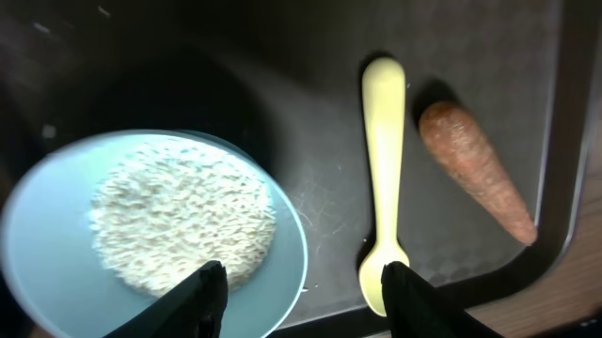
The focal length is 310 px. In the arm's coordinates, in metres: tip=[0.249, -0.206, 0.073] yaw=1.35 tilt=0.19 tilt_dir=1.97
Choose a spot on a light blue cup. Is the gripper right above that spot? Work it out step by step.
Light blue cup: pixel (71, 295)
Where the gripper would land: (287, 218)
Offset right in the picture ≈ -0.100 m
Offset up in the picture ≈ -0.040 m
Picture right, in the arm's axes = (cos(yaw), sin(yaw)) = (cos(1.35), sin(1.35)) = (0.219, 0.976)
Picture up, in the arm's axes = (-sin(yaw), cos(yaw)) = (-0.976, 0.219)
Move = offset right × picture right + offset up × picture up = -0.100 × (0.219, 0.976) + (-0.040) × (-0.976, 0.219) = (0.017, -0.106) m
Goal = tip + move = (0.249, -0.206) + (0.017, -0.106) = (0.266, -0.312) m
Length of the move = √(0.017² + (-0.106)²) = 0.107 m
Lined up (within 0.02 m)? 0.107 ≥ 0.02, so no
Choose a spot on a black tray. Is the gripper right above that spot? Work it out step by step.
Black tray: pixel (114, 70)
Where the gripper would land: (287, 218)
Offset right in the picture ≈ -0.075 m
Offset up in the picture ≈ 0.058 m
Picture right, in the arm's axes = (cos(yaw), sin(yaw)) = (cos(1.35), sin(1.35)) = (0.219, 0.976)
Picture up, in the arm's axes = (-sin(yaw), cos(yaw)) = (-0.976, 0.219)
Move = offset right × picture right + offset up × picture up = -0.075 × (0.219, 0.976) + 0.058 × (-0.976, 0.219) = (-0.073, -0.060) m
Goal = tip + move = (0.249, -0.206) + (-0.073, -0.060) = (0.176, -0.266) m
Length of the move = √((-0.073)² + (-0.060)²) = 0.094 m
Lined up (within 0.02 m)? 0.094 ≥ 0.02, so no
